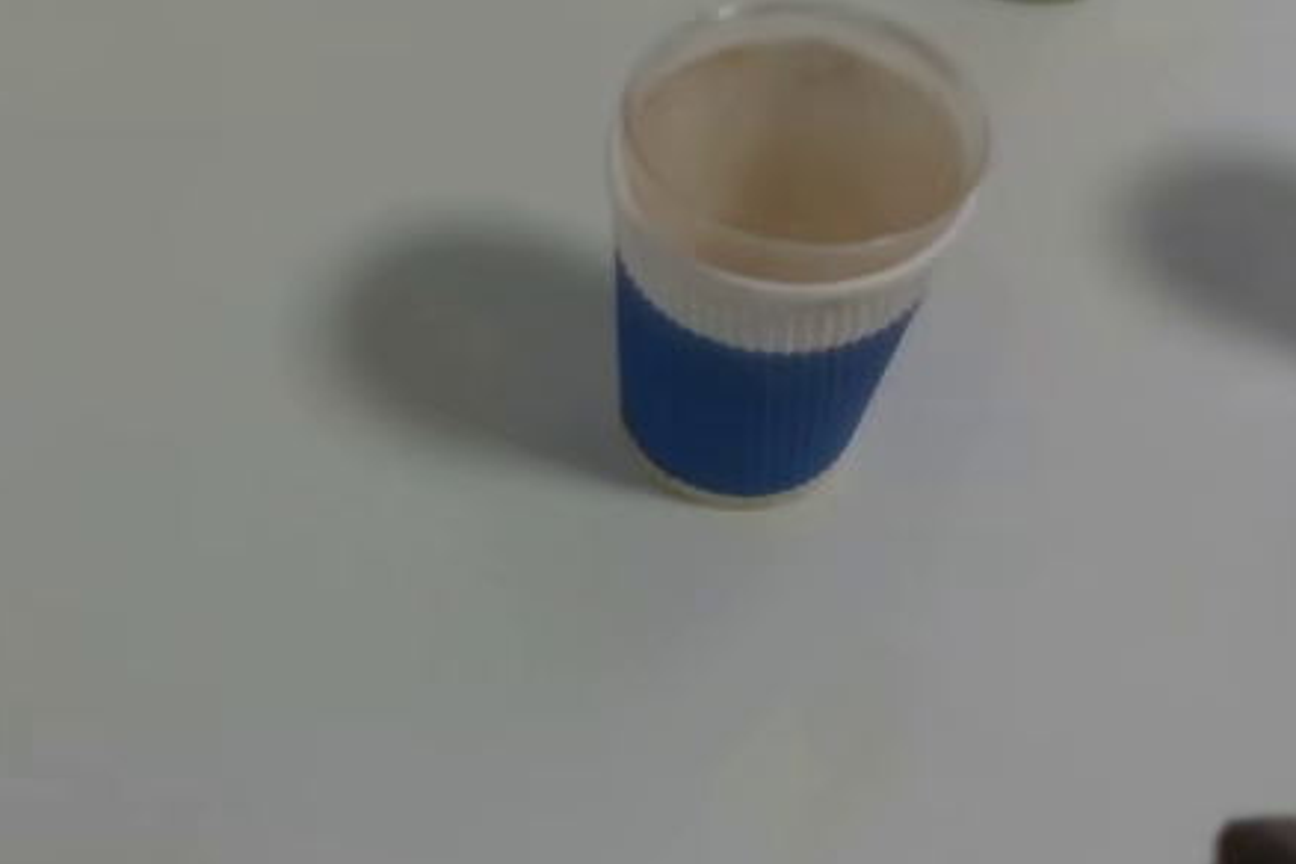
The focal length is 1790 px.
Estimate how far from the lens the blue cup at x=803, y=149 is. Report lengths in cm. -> Somewhere near 23.0 cm.
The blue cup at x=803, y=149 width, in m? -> About 0.044 m, judging by the image.
